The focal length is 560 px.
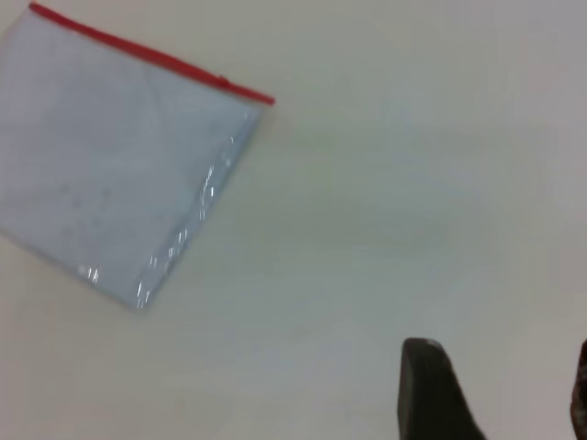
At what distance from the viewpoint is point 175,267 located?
498 millimetres

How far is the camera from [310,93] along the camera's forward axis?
55.6cm

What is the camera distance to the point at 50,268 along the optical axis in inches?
19.94

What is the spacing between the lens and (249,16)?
0.598 metres

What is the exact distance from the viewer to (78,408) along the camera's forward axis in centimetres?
45.8

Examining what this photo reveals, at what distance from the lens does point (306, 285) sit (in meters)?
0.483

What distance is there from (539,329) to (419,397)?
40.3cm

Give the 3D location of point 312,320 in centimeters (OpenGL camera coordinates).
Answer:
(2.0, -8.1, -47.1)

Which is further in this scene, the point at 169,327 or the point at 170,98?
the point at 170,98

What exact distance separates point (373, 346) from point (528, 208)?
185 mm

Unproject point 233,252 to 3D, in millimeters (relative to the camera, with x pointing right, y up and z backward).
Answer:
(-49, -25, -499)

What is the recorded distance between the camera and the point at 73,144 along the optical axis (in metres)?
0.555

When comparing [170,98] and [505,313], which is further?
[170,98]

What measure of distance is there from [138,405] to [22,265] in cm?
17.1

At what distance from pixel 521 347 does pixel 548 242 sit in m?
0.096

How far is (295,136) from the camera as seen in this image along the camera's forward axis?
0.539 meters

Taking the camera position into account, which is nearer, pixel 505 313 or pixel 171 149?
pixel 505 313
